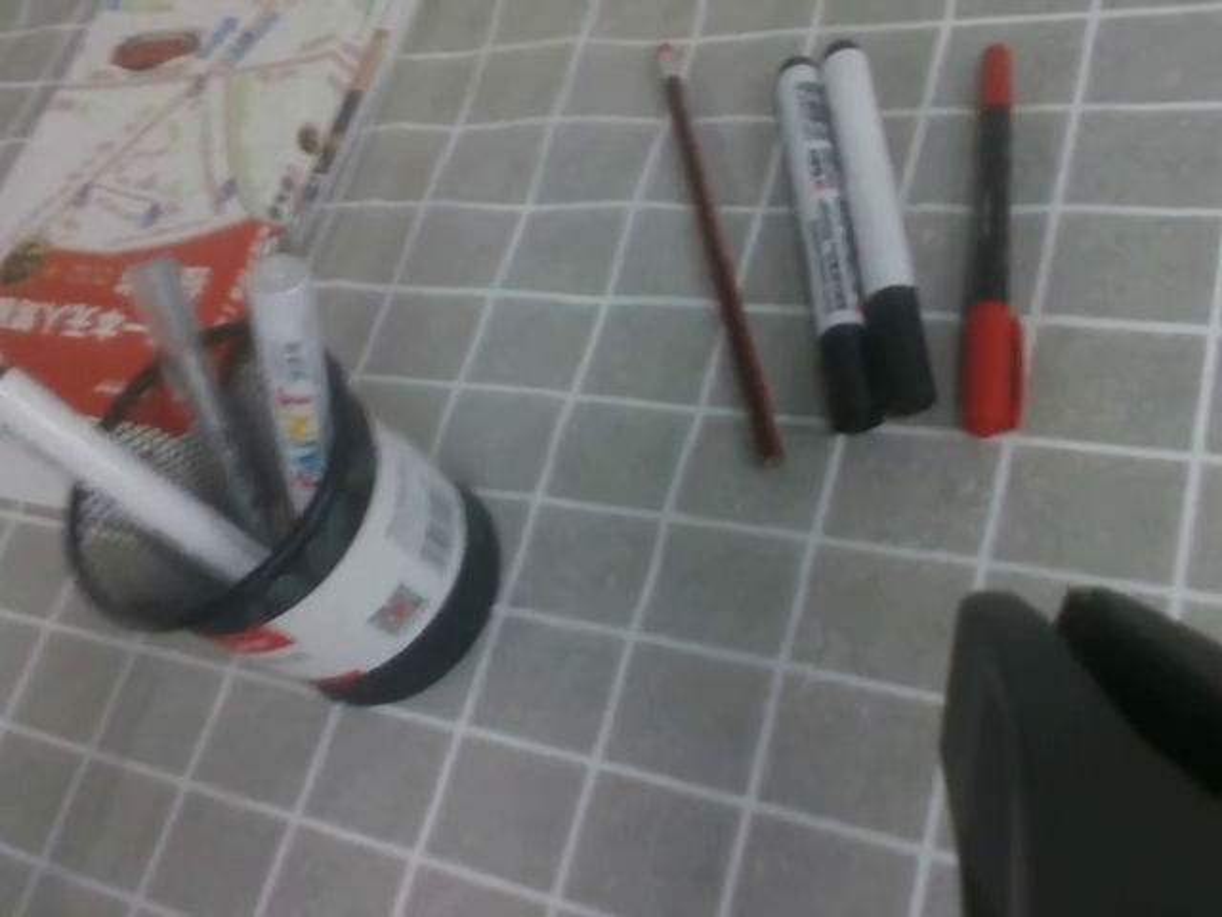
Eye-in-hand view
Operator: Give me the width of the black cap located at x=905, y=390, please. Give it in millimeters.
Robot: Approximately 15 millimeters.
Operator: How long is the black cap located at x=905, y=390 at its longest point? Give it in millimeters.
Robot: Approximately 41 millimeters.
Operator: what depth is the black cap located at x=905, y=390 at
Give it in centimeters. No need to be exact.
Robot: Approximately 34 centimeters.
